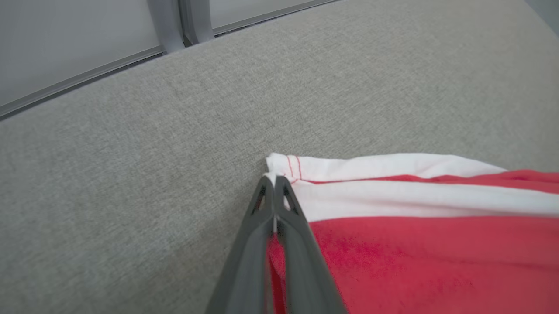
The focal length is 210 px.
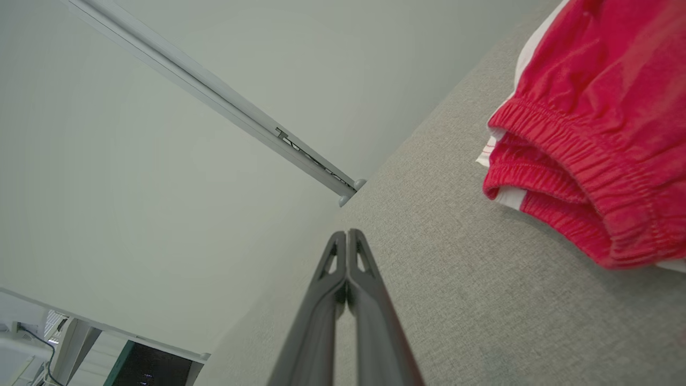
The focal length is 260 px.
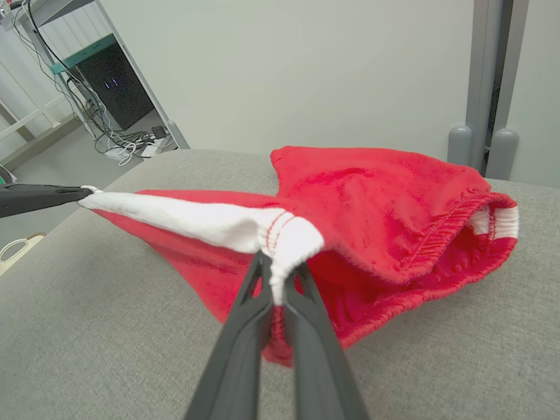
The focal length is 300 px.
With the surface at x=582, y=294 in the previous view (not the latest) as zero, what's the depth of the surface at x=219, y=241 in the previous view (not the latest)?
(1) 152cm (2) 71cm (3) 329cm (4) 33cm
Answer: 2
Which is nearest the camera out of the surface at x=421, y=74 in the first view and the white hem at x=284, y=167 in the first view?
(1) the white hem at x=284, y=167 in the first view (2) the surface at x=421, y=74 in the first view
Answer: 1
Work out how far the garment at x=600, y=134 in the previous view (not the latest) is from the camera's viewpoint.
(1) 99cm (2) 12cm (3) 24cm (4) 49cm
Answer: 2
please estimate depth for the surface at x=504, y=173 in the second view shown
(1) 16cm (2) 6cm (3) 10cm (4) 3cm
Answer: 1
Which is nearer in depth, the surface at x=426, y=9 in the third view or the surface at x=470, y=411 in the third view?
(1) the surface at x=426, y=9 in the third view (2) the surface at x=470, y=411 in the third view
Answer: 2
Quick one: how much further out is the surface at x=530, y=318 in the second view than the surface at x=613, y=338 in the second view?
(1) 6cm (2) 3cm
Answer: 2
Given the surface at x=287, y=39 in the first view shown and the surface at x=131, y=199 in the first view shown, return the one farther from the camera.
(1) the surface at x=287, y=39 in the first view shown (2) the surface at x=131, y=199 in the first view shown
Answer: 1
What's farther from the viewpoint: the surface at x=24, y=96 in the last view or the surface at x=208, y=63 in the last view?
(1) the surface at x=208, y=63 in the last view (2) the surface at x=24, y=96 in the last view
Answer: 2
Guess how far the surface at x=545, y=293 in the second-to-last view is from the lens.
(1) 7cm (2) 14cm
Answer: 2
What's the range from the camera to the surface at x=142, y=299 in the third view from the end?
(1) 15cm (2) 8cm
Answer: 2
